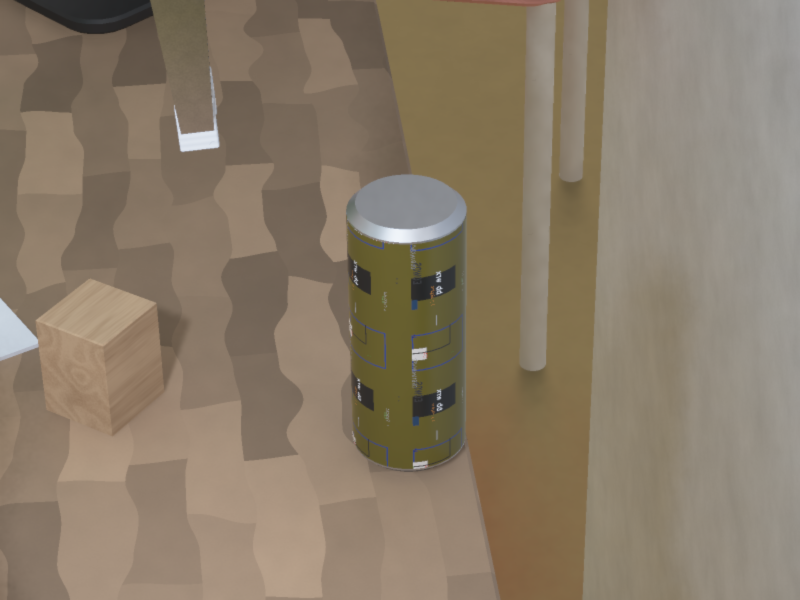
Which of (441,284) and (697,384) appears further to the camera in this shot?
(697,384)

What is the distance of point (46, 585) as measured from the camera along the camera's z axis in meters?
1.027

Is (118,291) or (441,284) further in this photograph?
(118,291)

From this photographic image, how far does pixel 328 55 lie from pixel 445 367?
405 millimetres

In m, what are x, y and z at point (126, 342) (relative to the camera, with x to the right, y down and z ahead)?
(-0.128, 0.020, 1.098)

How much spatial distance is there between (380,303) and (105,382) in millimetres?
147

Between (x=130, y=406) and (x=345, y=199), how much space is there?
21.9 centimetres

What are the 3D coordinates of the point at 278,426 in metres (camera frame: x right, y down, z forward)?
(-0.058, 0.060, 1.118)

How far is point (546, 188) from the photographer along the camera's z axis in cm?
235.3

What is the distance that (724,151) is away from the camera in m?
1.446

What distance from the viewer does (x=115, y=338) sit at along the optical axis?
108.9 centimetres

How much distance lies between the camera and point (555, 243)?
8.787 feet

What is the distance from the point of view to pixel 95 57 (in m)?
1.417

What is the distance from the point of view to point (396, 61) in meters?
3.031

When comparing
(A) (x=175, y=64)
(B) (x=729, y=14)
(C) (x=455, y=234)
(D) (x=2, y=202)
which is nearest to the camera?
(A) (x=175, y=64)

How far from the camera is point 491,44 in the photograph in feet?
10.058

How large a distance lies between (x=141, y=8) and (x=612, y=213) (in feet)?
1.769

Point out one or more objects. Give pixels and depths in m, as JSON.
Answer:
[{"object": "can", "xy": [407, 321], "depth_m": 1.035}]
